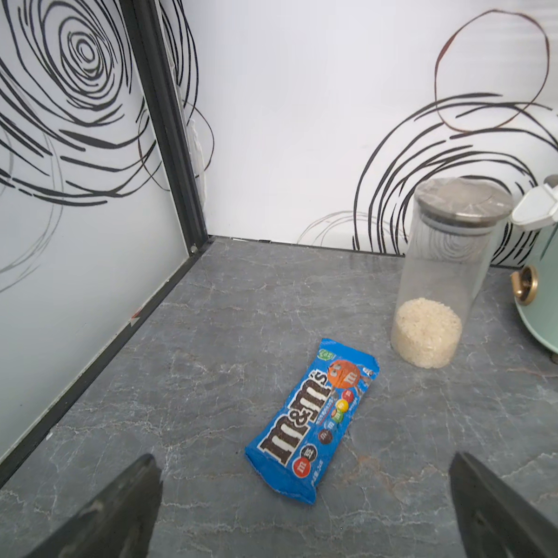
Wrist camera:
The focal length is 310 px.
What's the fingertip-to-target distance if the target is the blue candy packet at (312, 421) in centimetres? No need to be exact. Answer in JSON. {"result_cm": 17}
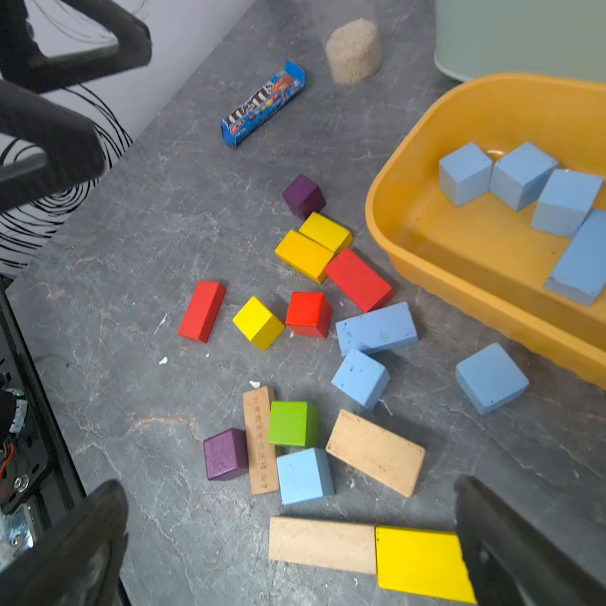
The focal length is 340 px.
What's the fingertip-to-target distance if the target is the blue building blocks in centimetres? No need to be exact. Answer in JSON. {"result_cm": 27}
